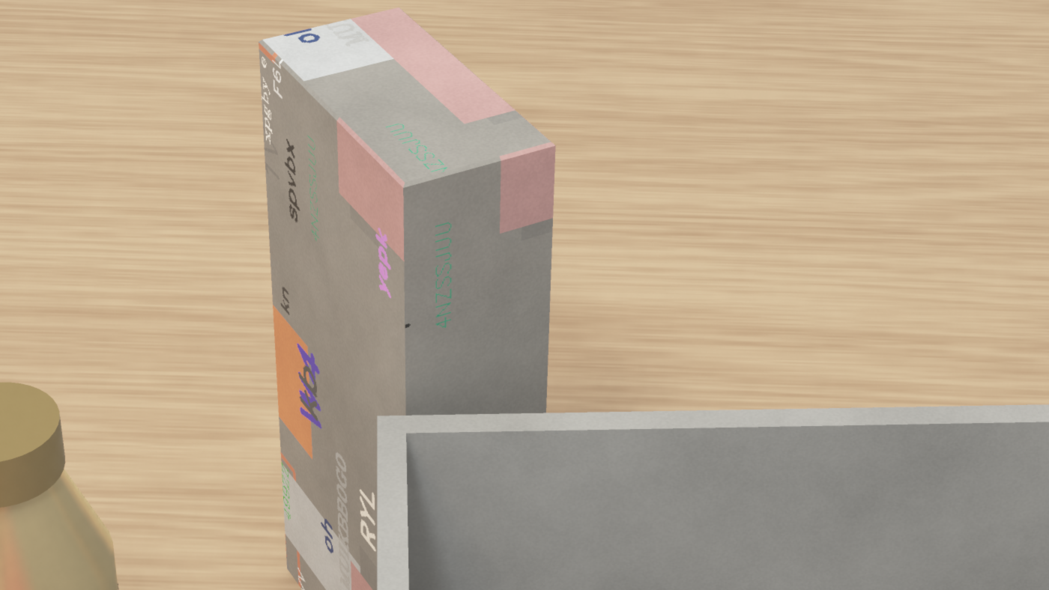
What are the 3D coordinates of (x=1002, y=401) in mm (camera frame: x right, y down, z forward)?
(162, 36, 728)

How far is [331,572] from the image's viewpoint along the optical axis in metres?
0.613

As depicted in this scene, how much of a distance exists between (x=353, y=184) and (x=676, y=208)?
32.3cm

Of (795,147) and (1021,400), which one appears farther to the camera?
(795,147)

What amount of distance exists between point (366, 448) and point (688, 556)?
8.9cm

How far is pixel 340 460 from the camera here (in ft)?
1.903

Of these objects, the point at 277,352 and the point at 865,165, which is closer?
the point at 277,352

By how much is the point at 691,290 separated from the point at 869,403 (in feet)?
0.284

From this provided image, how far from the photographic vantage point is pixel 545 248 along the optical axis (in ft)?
1.719

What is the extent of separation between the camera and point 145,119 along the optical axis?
2.860 ft

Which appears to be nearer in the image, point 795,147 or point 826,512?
point 826,512

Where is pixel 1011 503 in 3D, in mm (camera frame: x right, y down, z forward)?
(122, 52, 537)

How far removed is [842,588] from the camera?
21.65 inches

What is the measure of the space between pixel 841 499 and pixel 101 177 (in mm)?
398

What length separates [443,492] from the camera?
524mm

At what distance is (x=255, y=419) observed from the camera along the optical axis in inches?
27.98

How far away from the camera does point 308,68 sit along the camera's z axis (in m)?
0.535

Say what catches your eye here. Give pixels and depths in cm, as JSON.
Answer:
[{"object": "box", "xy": [393, 264], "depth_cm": 50.9}]
